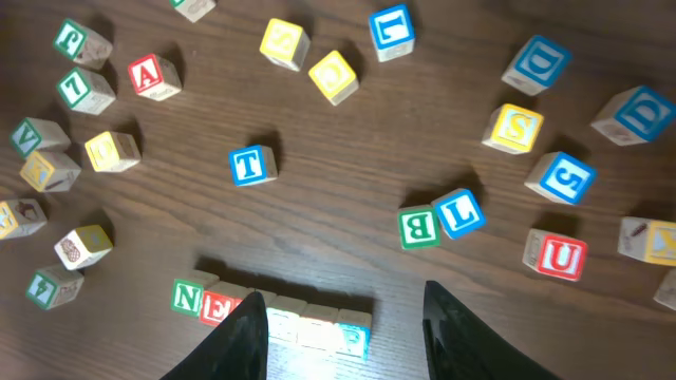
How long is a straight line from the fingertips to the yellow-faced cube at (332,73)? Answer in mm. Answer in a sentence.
Measured at the fingertips, my distance to the yellow-faced cube at (332,73) is 225 mm.
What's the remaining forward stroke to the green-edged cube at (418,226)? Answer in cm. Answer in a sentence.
Along the gripper's pointing direction, the green-edged cube at (418,226) lies ahead of the fingertips by 16.4 cm.
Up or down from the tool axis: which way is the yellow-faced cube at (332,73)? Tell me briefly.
It's up in the gripper's frame.
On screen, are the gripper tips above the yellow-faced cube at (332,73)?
No.
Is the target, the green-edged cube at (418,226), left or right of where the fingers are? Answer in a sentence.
Measured against the claw, the green-edged cube at (418,226) lies right.
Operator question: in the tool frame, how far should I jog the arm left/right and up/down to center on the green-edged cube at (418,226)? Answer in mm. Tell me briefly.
Move 66 mm right and 69 mm down.
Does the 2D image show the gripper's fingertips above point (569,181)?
No.
